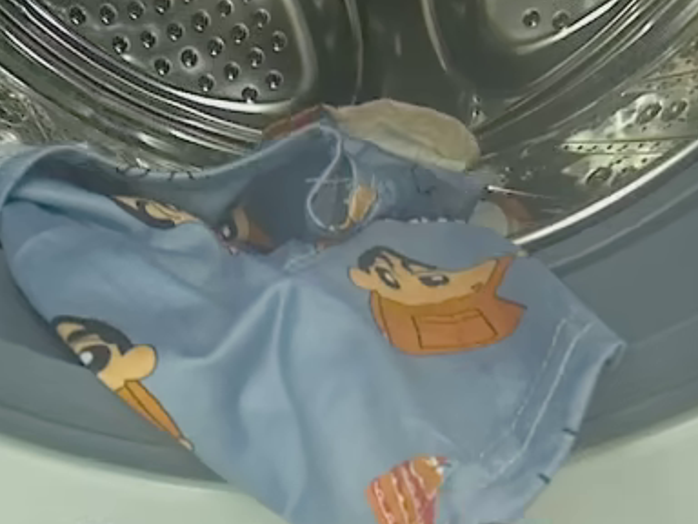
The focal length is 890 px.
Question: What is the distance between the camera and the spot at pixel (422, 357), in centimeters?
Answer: 19.9 cm

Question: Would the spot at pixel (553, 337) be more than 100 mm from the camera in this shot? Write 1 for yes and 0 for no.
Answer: 1

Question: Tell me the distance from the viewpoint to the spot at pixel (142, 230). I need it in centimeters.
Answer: 22.9 cm

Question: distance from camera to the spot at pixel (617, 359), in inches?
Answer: 7.6 in

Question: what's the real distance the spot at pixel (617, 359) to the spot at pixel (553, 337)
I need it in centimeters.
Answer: 1.5 cm

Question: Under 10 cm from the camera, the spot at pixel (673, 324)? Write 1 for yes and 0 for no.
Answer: 0

